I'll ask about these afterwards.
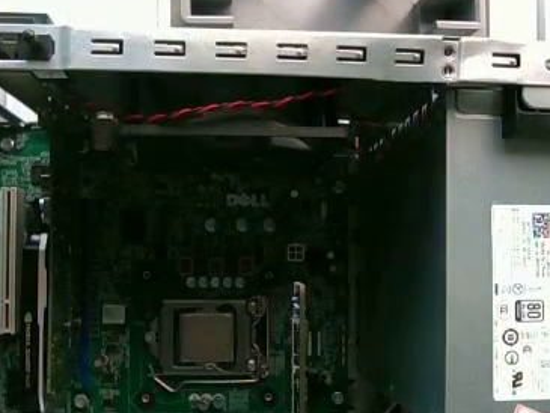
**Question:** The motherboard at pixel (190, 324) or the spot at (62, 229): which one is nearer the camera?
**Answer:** the spot at (62, 229)

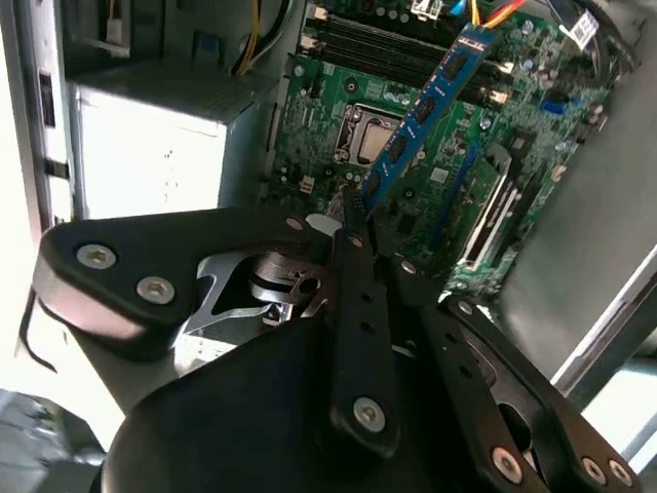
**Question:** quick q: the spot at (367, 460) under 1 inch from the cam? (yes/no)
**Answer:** no

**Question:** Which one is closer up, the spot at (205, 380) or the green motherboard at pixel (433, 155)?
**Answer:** the spot at (205, 380)

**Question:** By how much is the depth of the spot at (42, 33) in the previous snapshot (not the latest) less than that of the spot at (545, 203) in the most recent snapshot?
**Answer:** 5.9 inches

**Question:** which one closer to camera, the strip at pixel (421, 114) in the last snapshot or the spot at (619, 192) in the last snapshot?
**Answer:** the strip at pixel (421, 114) in the last snapshot

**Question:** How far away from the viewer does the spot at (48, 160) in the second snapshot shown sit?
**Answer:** 8.4 inches

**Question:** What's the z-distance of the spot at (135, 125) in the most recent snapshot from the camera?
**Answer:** 8.3 inches

